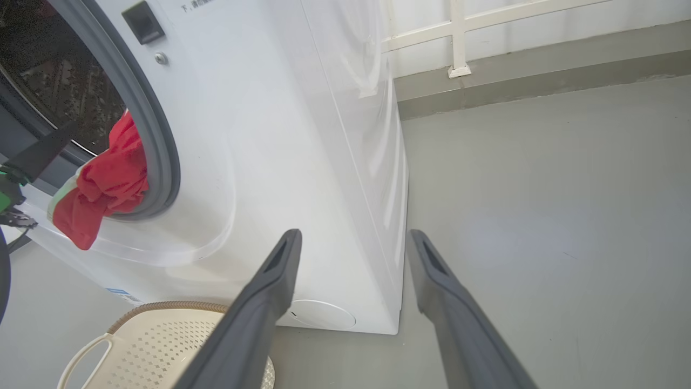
Input: Give a pixel on a washing machine, and its distance along the optical axis in cm.
Output: (302, 134), 18.2 centimetres
Input: Is there a round filter cap in view?
Output: Yes.
Input: Estimate how far pixel (489, 250) lies from pixel (562, 111) in the physical scene. Answer in cm.
Output: About 51.4 centimetres.
